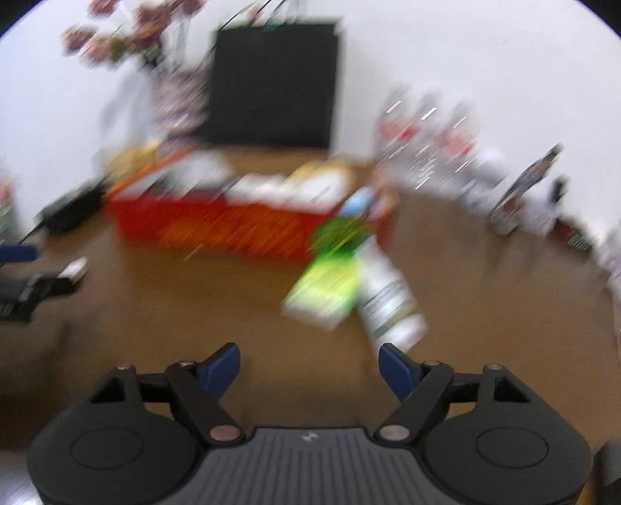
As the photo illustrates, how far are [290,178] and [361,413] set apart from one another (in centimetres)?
36.0

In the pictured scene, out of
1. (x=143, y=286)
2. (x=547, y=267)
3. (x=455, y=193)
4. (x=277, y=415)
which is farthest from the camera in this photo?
(x=455, y=193)

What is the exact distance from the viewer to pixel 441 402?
0.238ft

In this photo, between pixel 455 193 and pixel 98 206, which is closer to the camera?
pixel 98 206

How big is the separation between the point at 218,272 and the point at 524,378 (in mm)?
314

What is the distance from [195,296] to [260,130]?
38.6 centimetres

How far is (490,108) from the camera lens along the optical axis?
45.3 cm

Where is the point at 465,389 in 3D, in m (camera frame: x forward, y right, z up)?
(0.082, 0.052, -0.037)

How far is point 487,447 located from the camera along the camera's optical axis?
1.76 inches

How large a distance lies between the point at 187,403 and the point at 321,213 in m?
0.22

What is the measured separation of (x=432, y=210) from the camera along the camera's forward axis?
0.49 metres

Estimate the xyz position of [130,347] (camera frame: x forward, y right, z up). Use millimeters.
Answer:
(195, -146, -54)

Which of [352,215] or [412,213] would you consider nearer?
[352,215]

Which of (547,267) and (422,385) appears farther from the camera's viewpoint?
(547,267)

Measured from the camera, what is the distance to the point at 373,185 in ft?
1.31

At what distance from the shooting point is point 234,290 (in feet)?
0.86

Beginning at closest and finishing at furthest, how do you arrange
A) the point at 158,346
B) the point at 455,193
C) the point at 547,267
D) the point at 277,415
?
1. the point at 277,415
2. the point at 158,346
3. the point at 547,267
4. the point at 455,193

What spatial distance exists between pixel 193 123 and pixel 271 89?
197mm

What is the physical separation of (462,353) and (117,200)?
1.297 ft

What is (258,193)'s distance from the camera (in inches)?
15.45

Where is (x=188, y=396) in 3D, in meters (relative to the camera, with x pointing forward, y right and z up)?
(0.070, -0.034, -0.032)

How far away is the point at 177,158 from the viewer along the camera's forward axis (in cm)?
41.5

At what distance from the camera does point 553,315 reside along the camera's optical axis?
0.27 meters
